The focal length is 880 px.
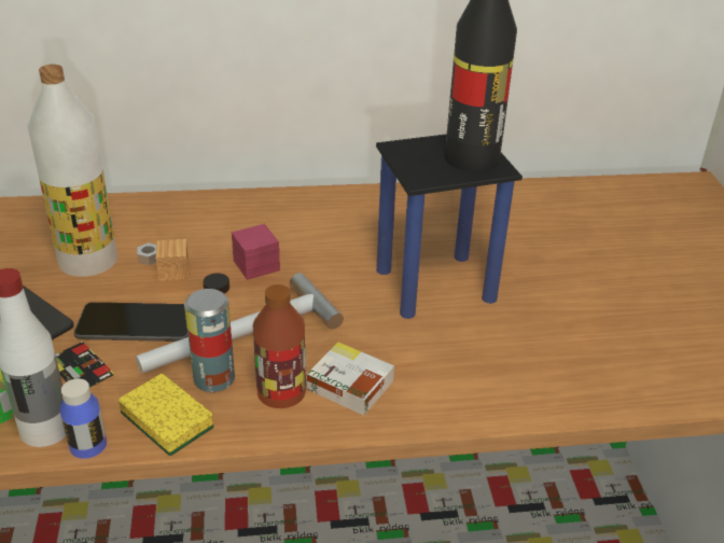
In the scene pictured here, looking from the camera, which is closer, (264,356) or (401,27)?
(264,356)

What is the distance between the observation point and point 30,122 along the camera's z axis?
1206mm

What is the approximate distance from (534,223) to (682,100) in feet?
1.345

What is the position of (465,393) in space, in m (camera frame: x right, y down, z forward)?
(0.136, 0.160, 1.149)

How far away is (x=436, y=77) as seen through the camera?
153.8 cm

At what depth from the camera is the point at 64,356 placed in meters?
1.188

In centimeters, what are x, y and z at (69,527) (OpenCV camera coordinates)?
(-61.9, 54.2, 188.5)

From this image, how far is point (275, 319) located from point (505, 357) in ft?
1.131

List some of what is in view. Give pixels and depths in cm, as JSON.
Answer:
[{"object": "block", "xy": [172, 260], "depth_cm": 130.7}, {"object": "cap", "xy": [217, 282], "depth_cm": 130.3}, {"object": "bottle", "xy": [82, 419], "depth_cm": 101.1}]

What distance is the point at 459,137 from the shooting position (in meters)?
1.158

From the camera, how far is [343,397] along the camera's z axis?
1.116m

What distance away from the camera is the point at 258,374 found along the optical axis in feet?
3.623

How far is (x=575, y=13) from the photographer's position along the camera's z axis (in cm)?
149.7

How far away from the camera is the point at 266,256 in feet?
4.353

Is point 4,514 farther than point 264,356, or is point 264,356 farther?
point 4,514

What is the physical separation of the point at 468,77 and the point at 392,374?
15.46 inches

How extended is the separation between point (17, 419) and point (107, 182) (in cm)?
64.1
